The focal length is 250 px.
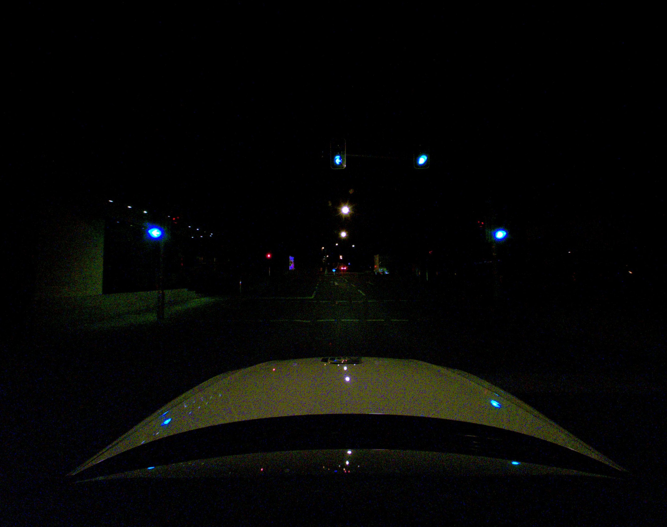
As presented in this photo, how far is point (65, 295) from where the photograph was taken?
6091 mm

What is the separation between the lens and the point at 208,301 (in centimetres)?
1082

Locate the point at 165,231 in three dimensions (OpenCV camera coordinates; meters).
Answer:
(-5.25, -0.91, 7.59)

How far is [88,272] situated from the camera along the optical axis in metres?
6.66

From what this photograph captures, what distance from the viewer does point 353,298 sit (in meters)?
12.1

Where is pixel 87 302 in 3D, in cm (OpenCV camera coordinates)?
(-667, 107, 663)

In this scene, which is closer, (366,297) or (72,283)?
(72,283)

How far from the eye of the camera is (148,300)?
8.69 meters

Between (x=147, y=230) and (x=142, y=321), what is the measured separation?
285 cm

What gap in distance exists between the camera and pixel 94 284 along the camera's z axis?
683 cm

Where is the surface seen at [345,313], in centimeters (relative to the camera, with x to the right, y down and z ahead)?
(24, 164, 810)

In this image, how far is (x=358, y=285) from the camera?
1931 cm

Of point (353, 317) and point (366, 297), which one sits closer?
point (353, 317)

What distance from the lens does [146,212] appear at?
7512mm

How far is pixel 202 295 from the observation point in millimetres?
11833

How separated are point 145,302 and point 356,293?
9.45m

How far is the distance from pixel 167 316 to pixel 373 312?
6403 millimetres

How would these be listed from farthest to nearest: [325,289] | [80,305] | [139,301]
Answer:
[325,289], [139,301], [80,305]

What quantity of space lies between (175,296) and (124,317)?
283 centimetres

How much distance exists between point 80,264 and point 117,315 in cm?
180

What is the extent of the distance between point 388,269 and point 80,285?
91.6ft

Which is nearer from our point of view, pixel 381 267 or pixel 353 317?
pixel 353 317

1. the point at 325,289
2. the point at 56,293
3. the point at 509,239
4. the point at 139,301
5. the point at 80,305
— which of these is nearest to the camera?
the point at 56,293
